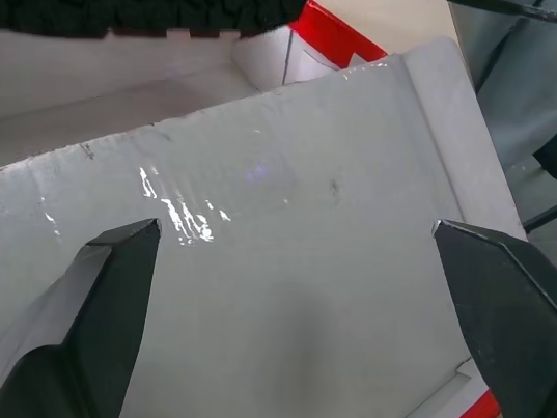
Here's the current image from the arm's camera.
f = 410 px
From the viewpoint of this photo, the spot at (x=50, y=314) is sixty-three millimetres away.
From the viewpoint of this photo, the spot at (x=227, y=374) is one hundred thirty-four millimetres away.
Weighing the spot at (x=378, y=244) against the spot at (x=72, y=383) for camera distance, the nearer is the spot at (x=72, y=383).
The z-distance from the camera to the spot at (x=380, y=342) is one hundred sixty-two millimetres.
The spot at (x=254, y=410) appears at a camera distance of one hundred thirty-seven millimetres.
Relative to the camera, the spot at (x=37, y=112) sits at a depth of two hundred seventy-five millimetres.
